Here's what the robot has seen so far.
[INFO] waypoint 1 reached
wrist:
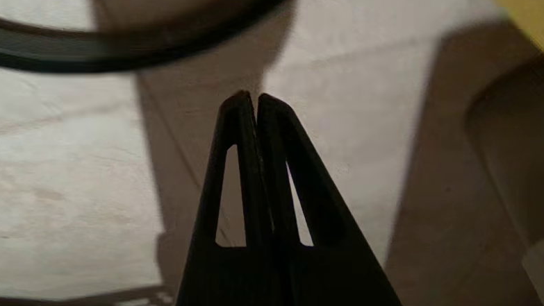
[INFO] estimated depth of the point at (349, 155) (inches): 14
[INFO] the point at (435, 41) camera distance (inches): 11
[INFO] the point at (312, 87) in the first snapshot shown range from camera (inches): 11
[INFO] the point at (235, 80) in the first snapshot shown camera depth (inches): 11
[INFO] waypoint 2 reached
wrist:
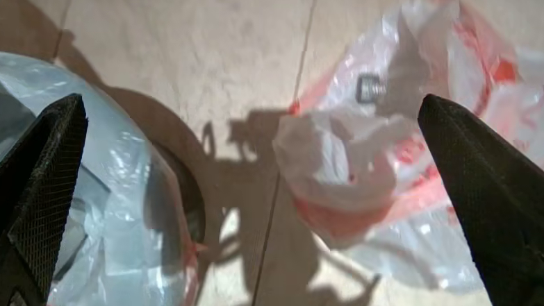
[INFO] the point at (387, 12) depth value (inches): 19
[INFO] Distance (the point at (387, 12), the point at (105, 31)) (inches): 13
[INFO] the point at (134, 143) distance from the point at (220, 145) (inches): 10
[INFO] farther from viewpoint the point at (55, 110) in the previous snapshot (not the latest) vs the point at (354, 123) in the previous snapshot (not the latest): point at (354, 123) in the previous snapshot (not the latest)
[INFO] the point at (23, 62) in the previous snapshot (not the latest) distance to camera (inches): 8
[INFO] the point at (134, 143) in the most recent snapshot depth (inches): 10
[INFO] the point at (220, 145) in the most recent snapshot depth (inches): 20
